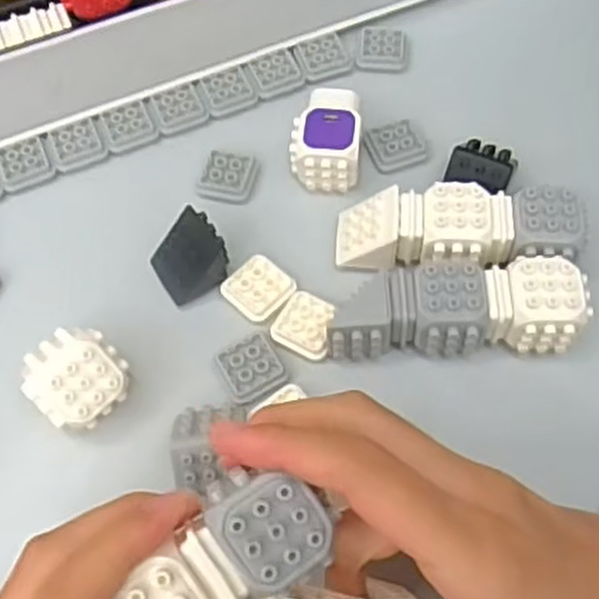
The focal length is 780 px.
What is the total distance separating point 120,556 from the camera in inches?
8.32

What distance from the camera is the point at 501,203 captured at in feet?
1.13

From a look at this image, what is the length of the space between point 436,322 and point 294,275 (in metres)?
0.08

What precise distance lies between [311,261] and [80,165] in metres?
0.13

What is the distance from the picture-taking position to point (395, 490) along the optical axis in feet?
0.70

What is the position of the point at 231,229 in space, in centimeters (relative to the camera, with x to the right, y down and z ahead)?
(-3.4, -3.5, 38.7)

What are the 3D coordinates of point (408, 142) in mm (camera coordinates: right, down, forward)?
(56, -80, 393)

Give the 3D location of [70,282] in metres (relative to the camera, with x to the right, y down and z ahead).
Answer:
(-0.109, -0.008, 0.376)

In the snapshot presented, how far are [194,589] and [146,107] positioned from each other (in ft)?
0.89

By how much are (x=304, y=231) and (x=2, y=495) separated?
0.18 metres

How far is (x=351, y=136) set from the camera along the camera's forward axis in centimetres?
36.9

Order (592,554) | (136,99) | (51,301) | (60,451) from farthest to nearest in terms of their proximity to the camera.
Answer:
(136,99), (51,301), (60,451), (592,554)

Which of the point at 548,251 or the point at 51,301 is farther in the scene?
the point at 51,301

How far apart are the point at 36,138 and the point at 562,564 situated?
1.063 feet

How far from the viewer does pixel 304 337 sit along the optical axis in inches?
13.65

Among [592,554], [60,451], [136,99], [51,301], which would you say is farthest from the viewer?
[136,99]

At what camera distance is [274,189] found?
396 millimetres

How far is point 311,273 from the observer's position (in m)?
0.37

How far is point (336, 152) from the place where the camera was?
14.52 inches

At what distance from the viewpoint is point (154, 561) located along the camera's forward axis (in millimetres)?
217

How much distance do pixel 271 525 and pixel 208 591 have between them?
25 mm

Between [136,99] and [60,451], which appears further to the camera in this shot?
[136,99]

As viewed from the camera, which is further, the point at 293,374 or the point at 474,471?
the point at 293,374
